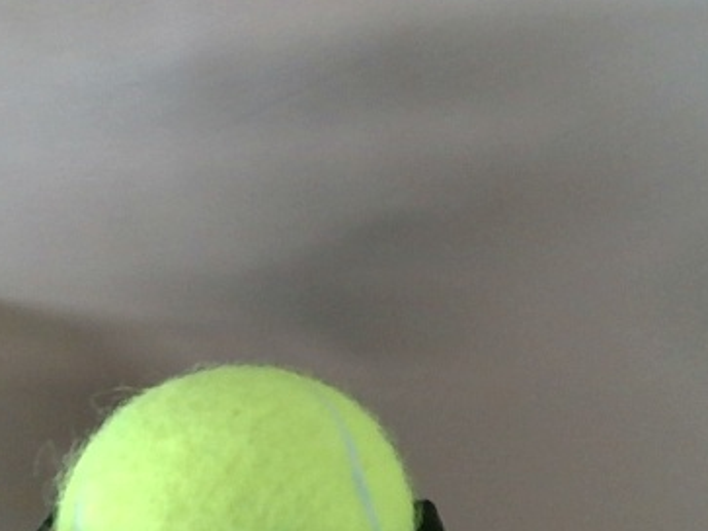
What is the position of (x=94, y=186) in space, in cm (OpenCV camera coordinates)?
(-12.4, -3.8, 35.3)

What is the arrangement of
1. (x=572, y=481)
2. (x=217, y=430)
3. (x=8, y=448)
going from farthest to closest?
(x=8, y=448) → (x=572, y=481) → (x=217, y=430)

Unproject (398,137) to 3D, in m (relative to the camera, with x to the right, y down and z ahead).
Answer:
(0.017, -0.050, 0.298)

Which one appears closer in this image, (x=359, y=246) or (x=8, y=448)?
(x=359, y=246)

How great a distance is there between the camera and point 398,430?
0.335m

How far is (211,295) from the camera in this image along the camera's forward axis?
0.349 meters

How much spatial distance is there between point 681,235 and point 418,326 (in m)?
0.105

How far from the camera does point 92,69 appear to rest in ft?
1.101

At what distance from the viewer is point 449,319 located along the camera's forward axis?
313 millimetres

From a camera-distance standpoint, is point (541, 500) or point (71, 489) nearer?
point (71, 489)

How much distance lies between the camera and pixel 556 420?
31.0 cm

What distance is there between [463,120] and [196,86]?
0.116 m

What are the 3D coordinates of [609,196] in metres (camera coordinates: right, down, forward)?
(0.092, -0.025, 0.279)

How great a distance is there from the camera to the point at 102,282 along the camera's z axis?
1.207 feet

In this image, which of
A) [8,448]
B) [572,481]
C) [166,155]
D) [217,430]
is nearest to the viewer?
[217,430]

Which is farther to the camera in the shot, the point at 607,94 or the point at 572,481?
the point at 572,481

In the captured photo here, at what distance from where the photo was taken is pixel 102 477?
5.24 inches

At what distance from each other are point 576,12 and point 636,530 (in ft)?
0.662

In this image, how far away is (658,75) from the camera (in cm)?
26.3

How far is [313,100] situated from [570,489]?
0.623 feet

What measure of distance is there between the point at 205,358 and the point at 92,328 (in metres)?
0.066

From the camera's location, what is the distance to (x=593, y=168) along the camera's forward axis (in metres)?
0.278

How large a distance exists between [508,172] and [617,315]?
2.63 inches
